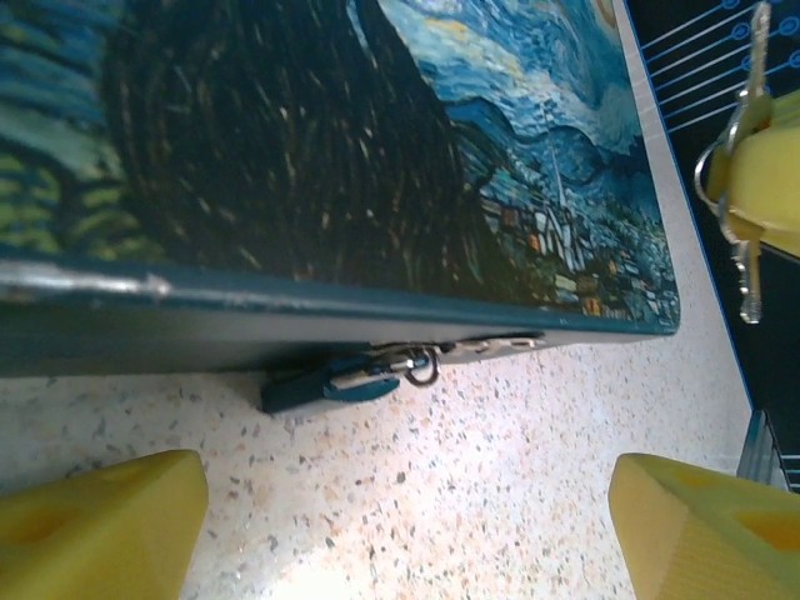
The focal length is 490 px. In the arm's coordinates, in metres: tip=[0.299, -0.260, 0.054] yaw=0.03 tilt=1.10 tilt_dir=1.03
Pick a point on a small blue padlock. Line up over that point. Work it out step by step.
Small blue padlock: pixel (328, 383)
Going straight down, the gripper lands at: (280, 480)
Gap right in the image: about -0.008 m, after correcting for the viewing angle (in raw pixels, the point is right of the landing spot)
Gap up in the image: about 0.019 m
Image right, in the arm's axes = (cos(yaw), sin(yaw)) = (cos(0.03), sin(0.03)) = (1.000, 0.030)
Image up, in the arm's axes = (-sin(yaw), cos(yaw)) = (-0.030, 1.000)
Move = gap right * image right + gap up * image up = -0.008 * (1.000, 0.030) + 0.019 * (-0.030, 1.000) = (-0.009, 0.019) m
Goal = tip + move = (0.299, -0.260) + (-0.009, 0.019) = (0.290, -0.241) m
Length of the move = sqrt((-0.009)^2 + 0.019^2) = 0.021 m
Lined up before the move (within 0.02 m)? 0.021 >= 0.02, so no
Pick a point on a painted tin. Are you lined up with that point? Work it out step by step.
Painted tin: pixel (376, 151)
Going straight down, the gripper lands at: (280, 480)
Gap right in the image: about -0.039 m, after correcting for the viewing angle (in raw pixels, the point is right of the landing spot)
Gap up in the image: about 0.036 m
Image right, in the arm's axes = (cos(yaw), sin(yaw)) = (cos(0.03), sin(0.03)) = (1.000, 0.030)
Image up, in the arm's axes = (-sin(yaw), cos(yaw)) = (-0.030, 1.000)
Move = gap right * image right + gap up * image up = -0.039 * (1.000, 0.030) + 0.036 * (-0.030, 1.000) = (-0.040, 0.035) m
Goal = tip + move = (0.299, -0.260) + (-0.040, 0.035) = (0.259, -0.225) m
Length of the move = sqrt((-0.040)^2 + 0.035^2) = 0.053 m
Lined up (within 0.02 m)? 0.053 >= 0.02, so no
